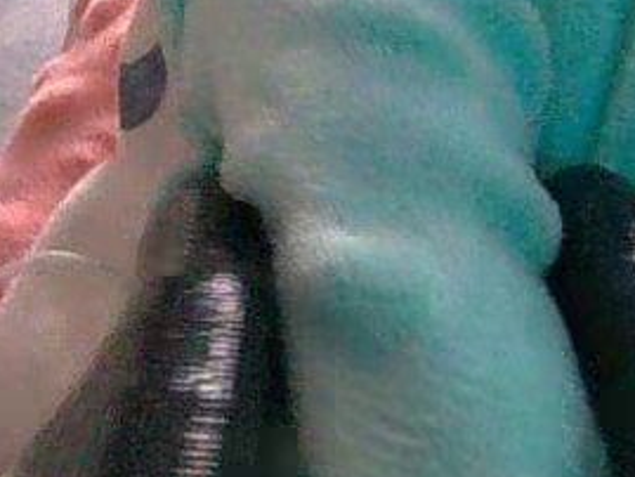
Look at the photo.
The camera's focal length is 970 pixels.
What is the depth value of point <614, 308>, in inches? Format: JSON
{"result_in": 2.9}
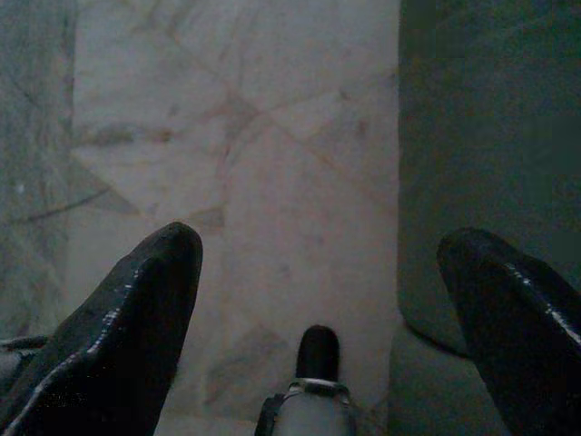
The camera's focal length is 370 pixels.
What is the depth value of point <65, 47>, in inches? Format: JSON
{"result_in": 30.4}
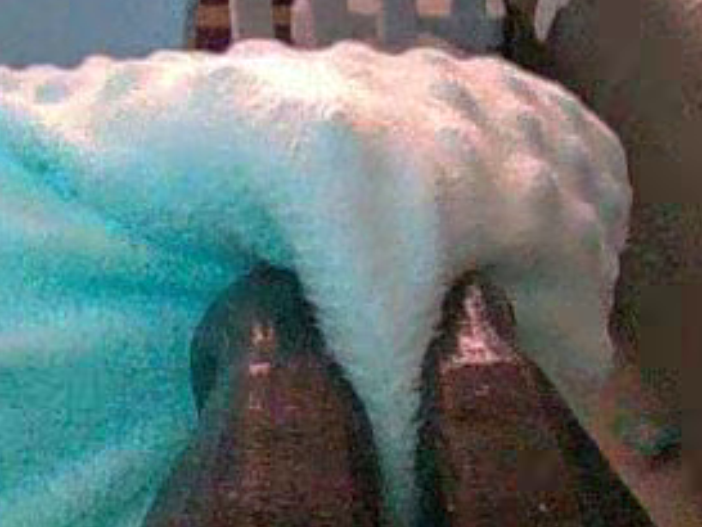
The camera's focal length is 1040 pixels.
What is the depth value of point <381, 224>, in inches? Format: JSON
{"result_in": 3.4}
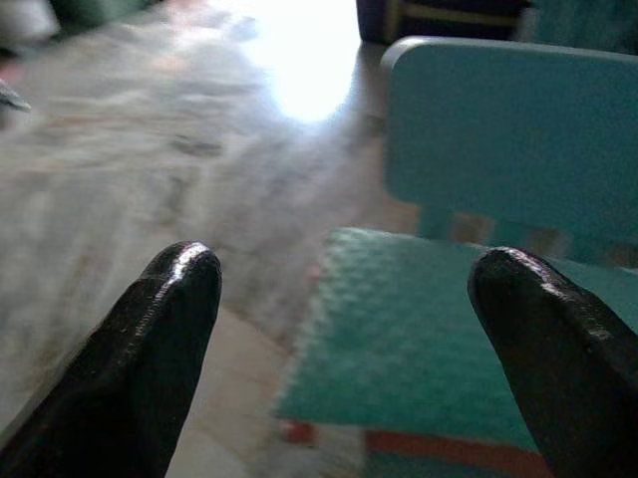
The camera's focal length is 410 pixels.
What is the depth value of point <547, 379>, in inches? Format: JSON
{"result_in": 3.0}
